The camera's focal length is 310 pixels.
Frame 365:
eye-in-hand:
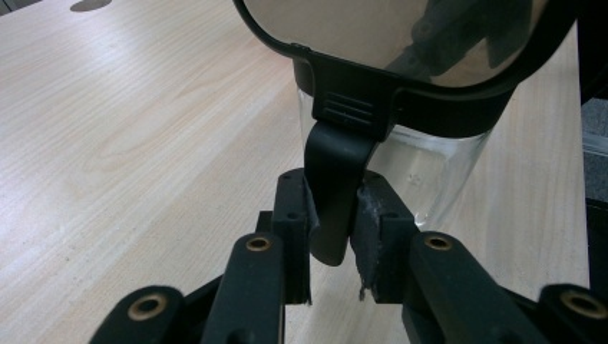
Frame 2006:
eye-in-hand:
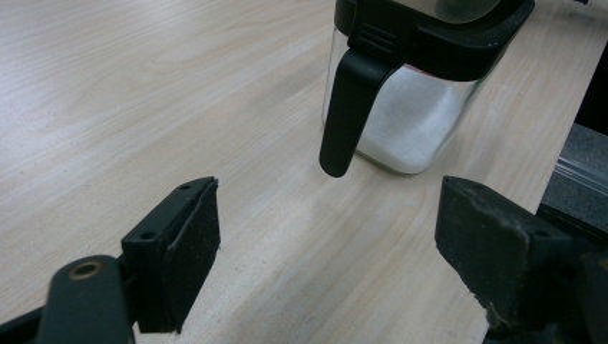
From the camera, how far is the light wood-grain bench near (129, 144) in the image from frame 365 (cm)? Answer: 20.4
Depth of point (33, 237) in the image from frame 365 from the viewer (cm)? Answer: 16.1
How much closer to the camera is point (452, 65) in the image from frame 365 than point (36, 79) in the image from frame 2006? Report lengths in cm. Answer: 14.7
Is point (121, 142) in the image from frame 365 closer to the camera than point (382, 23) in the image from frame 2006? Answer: No
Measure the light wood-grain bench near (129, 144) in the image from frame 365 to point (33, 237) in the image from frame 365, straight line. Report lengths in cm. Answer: 7.3
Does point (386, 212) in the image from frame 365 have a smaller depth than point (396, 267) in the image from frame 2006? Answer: Yes
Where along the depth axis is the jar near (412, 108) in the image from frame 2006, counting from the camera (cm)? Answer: 14.7
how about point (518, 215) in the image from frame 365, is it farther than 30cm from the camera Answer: No
